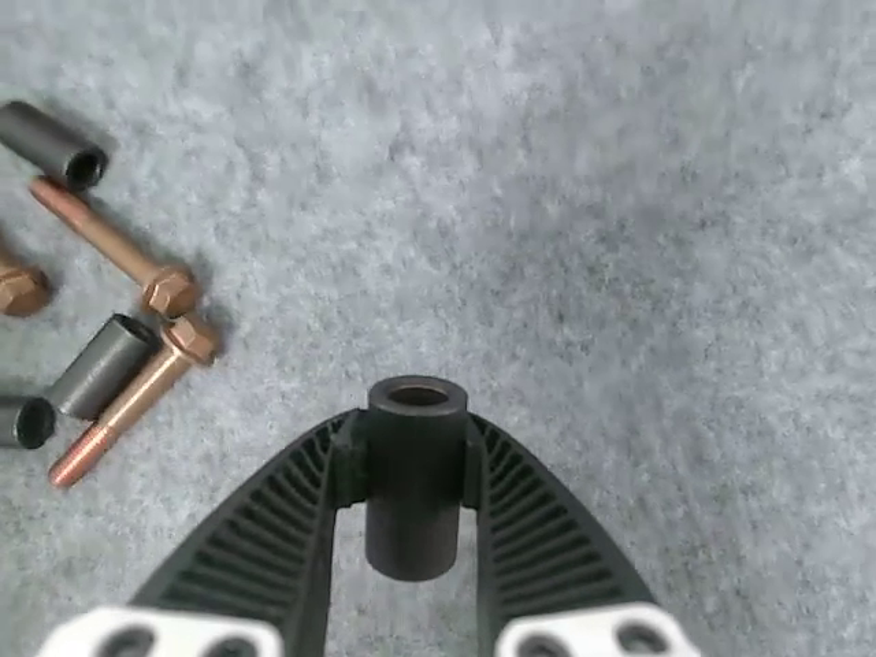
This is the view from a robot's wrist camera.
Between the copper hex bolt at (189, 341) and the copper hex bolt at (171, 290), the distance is 0.7in.
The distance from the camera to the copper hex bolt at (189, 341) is 8.0in.
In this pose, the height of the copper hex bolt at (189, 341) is 0.7in.
